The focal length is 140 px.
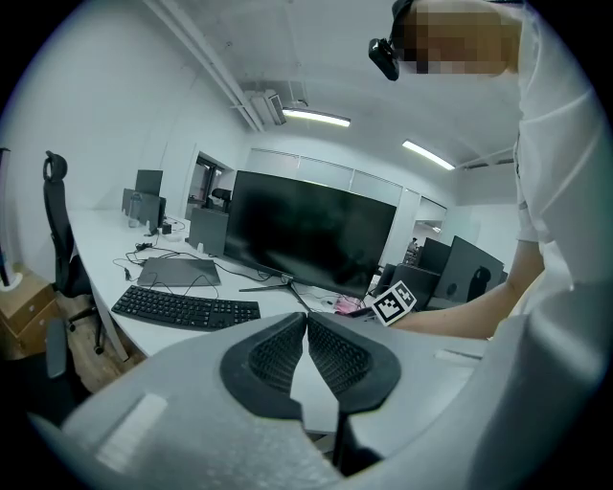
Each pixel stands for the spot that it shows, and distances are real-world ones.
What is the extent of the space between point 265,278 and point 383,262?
3222 mm

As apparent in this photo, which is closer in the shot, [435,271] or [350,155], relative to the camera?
[435,271]

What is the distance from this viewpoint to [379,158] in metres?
2.817

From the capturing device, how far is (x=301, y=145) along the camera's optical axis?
2.943 m

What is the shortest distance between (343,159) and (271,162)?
1.631 meters

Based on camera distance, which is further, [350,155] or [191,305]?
[350,155]

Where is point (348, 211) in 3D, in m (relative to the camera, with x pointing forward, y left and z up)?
(0.479, -0.148, 0.106)

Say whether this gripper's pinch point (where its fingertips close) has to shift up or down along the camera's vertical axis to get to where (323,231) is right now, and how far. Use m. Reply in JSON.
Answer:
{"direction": "up", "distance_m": 0.091}

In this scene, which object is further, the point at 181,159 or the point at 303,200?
the point at 181,159

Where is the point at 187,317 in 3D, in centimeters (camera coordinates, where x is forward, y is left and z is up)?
(30.0, 31.9, -20.5)

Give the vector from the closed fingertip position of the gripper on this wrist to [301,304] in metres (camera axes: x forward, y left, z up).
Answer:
(0.457, 0.024, -0.208)

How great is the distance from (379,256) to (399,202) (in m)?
3.258

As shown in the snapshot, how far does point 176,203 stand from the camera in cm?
183.3

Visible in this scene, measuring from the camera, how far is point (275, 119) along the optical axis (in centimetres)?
268.8

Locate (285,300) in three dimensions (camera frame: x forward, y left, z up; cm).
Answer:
(56.9, 7.9, -24.6)

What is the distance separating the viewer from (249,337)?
0.203 ft

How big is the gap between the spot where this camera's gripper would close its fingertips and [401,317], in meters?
0.277

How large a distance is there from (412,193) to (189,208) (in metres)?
5.003

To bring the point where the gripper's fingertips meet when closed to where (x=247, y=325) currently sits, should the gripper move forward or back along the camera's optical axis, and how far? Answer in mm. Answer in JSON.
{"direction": "back", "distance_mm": 35}

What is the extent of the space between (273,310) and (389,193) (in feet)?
11.336

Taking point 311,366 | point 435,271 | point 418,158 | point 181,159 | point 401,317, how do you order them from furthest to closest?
point 418,158
point 181,159
point 435,271
point 311,366
point 401,317

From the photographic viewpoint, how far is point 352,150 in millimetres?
2856

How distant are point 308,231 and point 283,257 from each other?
5.60 inches

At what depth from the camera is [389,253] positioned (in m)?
3.124

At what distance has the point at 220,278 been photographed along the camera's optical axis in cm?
57.9

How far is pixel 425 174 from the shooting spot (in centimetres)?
274.0

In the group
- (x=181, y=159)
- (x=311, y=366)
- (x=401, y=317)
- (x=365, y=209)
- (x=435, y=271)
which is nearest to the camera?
(x=401, y=317)
